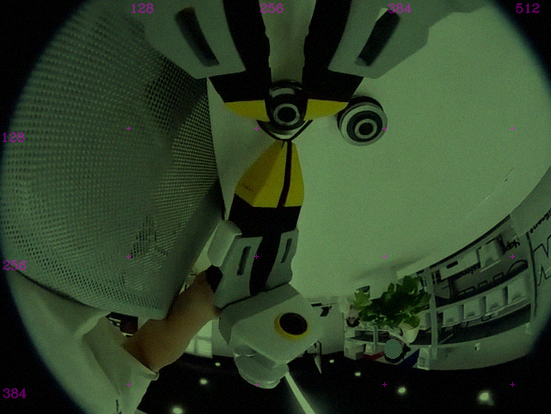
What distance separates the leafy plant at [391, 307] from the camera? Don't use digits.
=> fifty-five centimetres
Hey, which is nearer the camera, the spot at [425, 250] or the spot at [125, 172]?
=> the spot at [125, 172]
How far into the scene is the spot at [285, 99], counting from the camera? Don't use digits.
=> eleven centimetres
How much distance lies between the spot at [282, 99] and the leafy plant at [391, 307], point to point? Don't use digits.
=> eighty centimetres
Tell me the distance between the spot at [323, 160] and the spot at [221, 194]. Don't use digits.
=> fifteen centimetres
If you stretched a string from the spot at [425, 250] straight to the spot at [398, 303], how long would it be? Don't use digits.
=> twenty-four centimetres
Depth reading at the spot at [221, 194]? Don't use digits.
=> twenty-five centimetres
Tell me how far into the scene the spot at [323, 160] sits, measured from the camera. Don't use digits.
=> nineteen centimetres
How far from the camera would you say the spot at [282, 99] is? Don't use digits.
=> eleven centimetres
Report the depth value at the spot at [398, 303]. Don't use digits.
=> fifty-five centimetres
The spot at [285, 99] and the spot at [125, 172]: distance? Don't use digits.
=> thirteen centimetres
